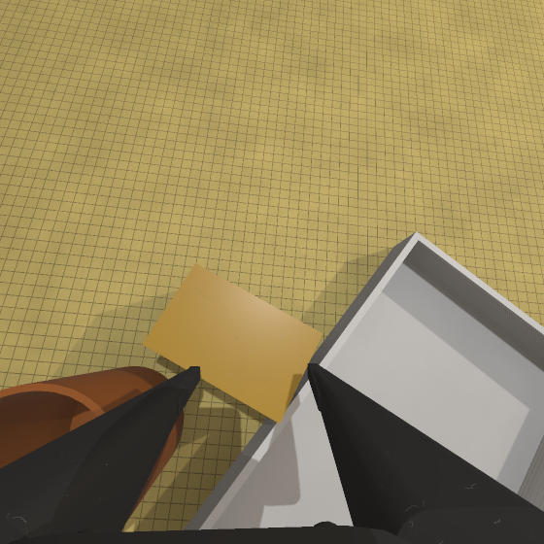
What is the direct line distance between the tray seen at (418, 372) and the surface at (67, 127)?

About 391mm

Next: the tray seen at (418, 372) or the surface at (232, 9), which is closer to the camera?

The tray seen at (418, 372)

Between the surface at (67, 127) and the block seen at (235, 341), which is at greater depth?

The surface at (67, 127)

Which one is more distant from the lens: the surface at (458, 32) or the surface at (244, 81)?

The surface at (458, 32)

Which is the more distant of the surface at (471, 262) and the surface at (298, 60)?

The surface at (298, 60)

